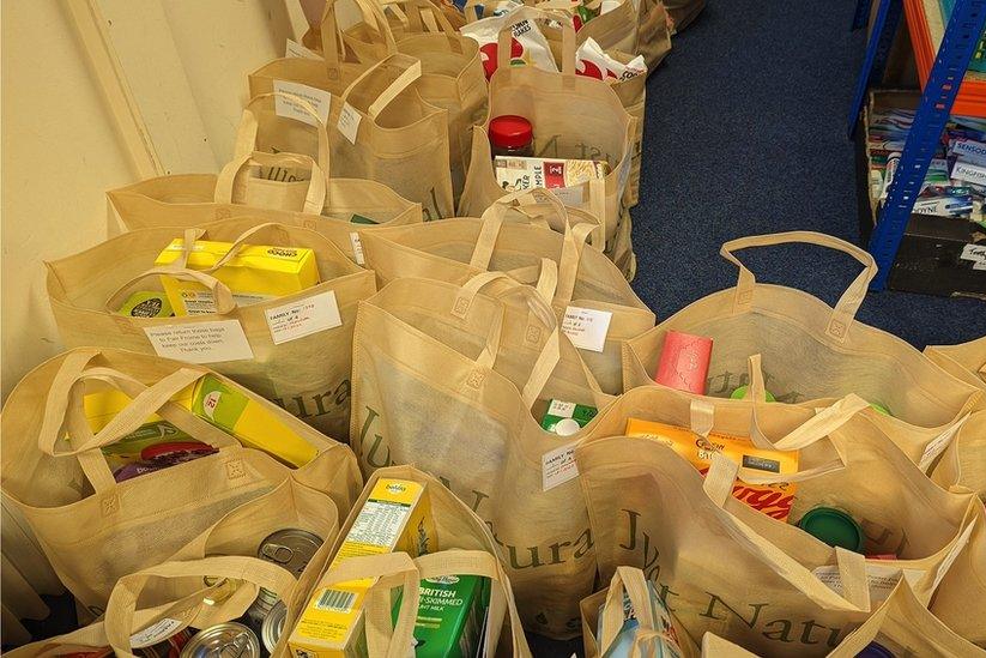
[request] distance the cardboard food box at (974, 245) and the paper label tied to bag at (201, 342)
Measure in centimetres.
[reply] about 127.9 centimetres
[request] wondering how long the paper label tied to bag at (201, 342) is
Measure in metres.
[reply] about 0.121 metres
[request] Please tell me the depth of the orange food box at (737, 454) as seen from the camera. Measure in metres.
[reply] about 0.986 metres
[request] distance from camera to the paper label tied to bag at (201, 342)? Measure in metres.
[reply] about 1.064 metres
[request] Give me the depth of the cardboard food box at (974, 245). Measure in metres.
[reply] about 1.632 metres
